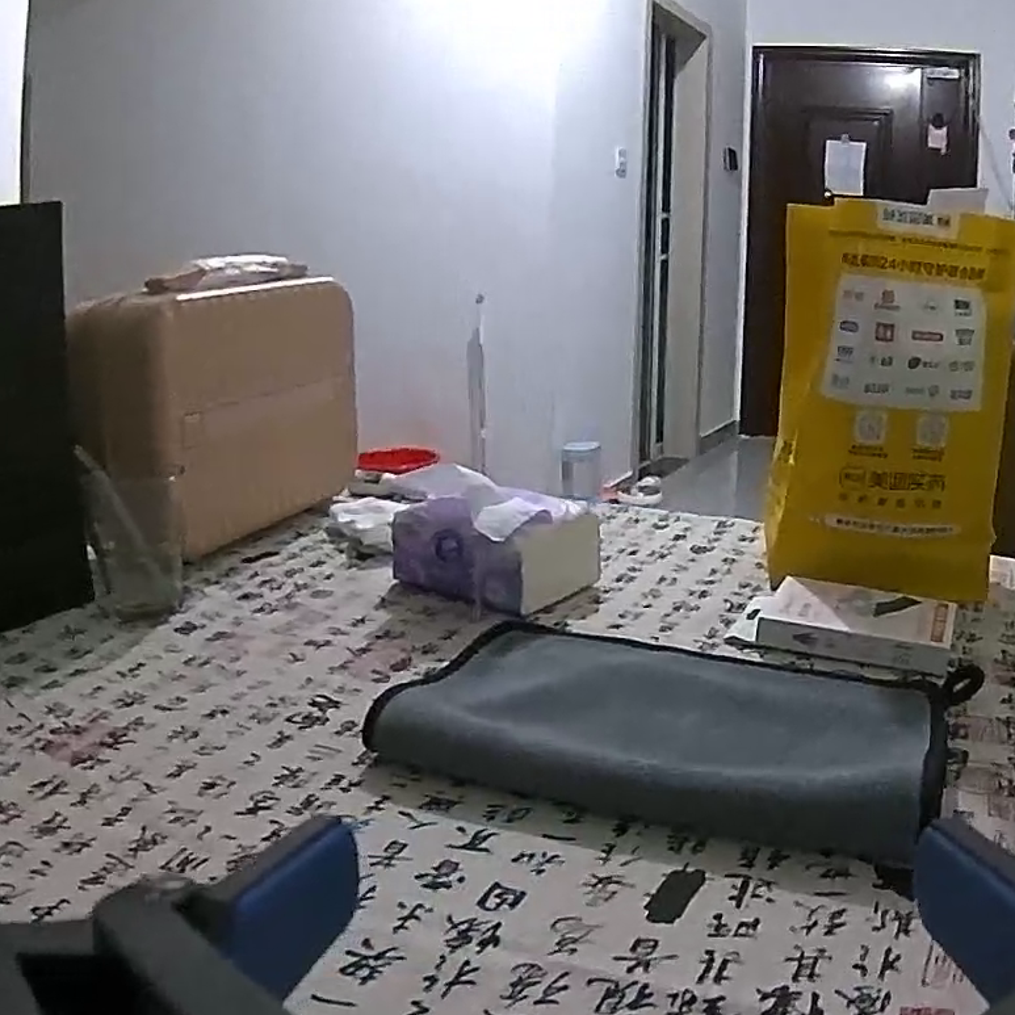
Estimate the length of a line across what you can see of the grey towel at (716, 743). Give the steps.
Physical span ≈ 29.4 cm
Endpoints: (371, 709), (945, 767)
Apparent span = √((945 − 371)² + (767 − 709)²) = 577 px
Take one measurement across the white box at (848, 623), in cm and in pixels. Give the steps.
Physical span ≈ 13.4 cm
Endpoints: (760, 609), (953, 641)
Apparent span = √((953 − 760)² + (641 − 609)²) = 196 px
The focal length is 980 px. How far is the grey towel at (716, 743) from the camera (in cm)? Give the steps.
Depth = focal length × physical span ÷ apparent span = 980 × 29.4 ÷ 577 = 49.9 cm
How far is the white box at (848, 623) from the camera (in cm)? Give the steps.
Depth = focal length × physical span ÷ apparent span = 980 × 13.4 ÷ 196 = 67.0 cm
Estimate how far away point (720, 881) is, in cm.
42.1
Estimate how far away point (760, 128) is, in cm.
468.7
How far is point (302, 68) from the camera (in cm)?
307.0
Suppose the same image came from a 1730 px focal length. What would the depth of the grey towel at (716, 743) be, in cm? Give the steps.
Depth = focal length × physical span ÷ apparent span = 1730 × 29.4 ÷ 577 = 88.1 cm
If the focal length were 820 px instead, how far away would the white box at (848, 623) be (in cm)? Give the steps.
Depth = focal length × physical span ÷ apparent span = 820 × 13.4 ÷ 196 = 56.1 cm
